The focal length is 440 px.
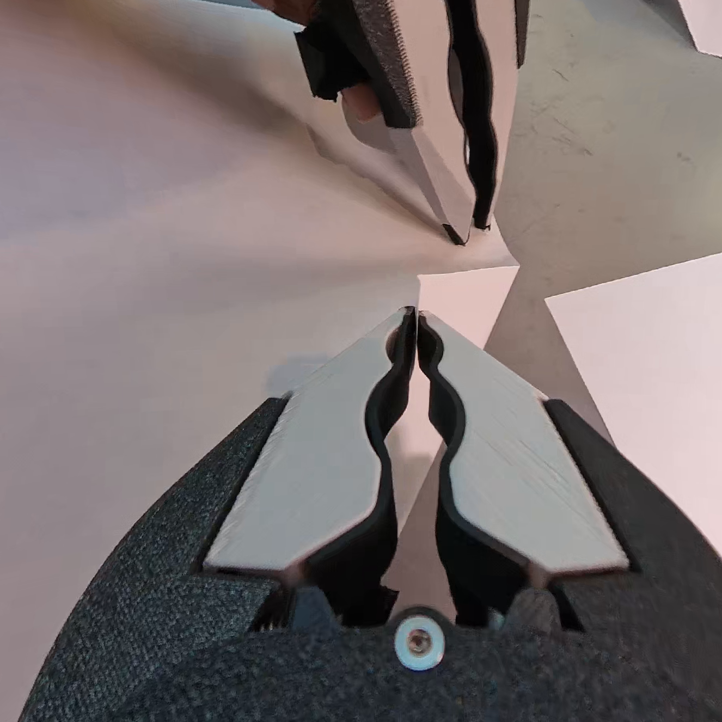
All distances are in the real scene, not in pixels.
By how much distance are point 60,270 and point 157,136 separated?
7.1cm

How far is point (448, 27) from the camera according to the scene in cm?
14.6

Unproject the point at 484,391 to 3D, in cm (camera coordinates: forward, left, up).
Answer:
(9.6, -2.9, -0.7)

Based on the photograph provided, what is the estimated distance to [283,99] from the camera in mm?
219

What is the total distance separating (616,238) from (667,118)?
0.416 feet

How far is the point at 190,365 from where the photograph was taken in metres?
0.169

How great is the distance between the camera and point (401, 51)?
139 millimetres

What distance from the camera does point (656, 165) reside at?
254 millimetres

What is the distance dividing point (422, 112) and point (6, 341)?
0.159m

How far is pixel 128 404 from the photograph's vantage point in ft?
0.529

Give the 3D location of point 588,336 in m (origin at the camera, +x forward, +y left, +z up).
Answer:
(0.201, -0.113, 0.013)

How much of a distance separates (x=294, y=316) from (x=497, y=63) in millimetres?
128

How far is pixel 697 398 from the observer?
0.200m

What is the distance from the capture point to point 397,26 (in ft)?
0.443

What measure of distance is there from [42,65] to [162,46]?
1.90 inches

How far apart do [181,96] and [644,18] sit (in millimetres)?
344

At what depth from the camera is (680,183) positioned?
0.252m

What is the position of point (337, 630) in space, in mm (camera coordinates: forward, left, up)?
(55, 2, -33)
